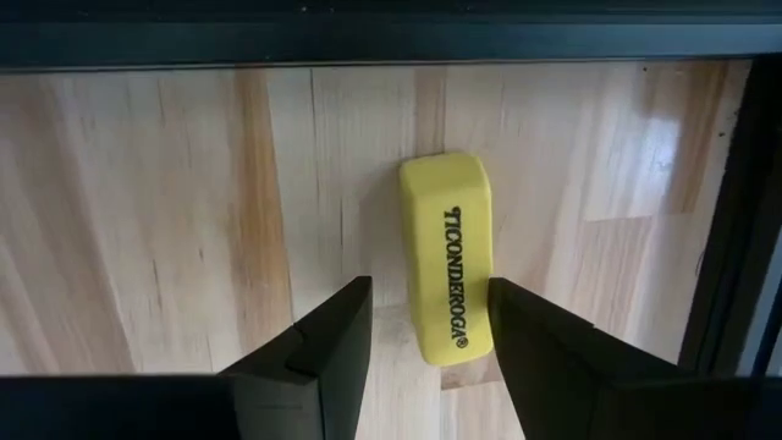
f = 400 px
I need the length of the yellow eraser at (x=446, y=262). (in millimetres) 60
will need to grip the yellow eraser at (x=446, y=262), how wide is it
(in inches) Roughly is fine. 1
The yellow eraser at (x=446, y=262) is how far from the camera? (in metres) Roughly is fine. 0.11
